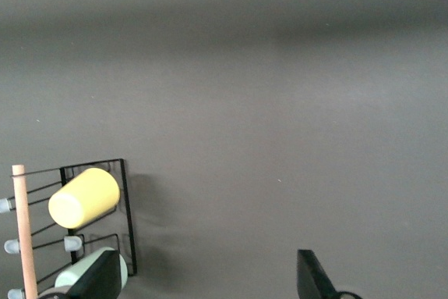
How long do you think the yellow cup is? roughly 11.5 cm
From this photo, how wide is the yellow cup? roughly 6.9 cm
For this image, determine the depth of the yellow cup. roughly 46.2 cm
